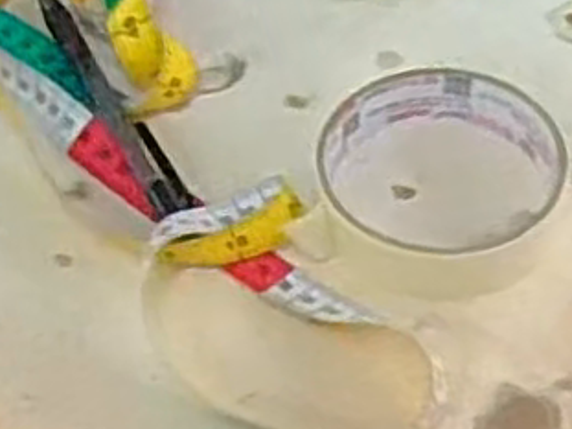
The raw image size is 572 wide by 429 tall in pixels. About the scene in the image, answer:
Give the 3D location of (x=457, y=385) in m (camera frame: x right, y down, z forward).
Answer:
(0.052, 0.052, 0.390)

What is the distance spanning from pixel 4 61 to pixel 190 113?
0.077m

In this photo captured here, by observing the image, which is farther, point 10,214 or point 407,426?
point 10,214

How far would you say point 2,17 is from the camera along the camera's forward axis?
483mm

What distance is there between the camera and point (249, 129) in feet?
1.528

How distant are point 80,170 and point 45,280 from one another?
4.6 centimetres

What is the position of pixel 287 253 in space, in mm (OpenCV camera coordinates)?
(0, 13, 421)

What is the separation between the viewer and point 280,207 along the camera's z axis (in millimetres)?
419

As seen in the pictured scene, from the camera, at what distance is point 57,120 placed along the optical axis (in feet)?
1.509

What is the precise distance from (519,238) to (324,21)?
0.416 ft

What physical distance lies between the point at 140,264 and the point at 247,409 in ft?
0.222

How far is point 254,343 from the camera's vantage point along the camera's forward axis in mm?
403

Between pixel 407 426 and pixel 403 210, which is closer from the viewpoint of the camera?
pixel 407 426

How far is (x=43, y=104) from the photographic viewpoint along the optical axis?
46.5cm

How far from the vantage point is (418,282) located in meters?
0.414

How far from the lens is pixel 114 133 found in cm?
44.8

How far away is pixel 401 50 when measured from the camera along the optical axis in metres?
0.485

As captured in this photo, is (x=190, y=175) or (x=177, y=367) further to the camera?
(x=190, y=175)

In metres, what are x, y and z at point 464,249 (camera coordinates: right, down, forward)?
(0.059, 0.011, 0.422)

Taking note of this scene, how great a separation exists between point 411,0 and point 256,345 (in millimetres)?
170

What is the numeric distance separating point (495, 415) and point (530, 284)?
5.0 centimetres
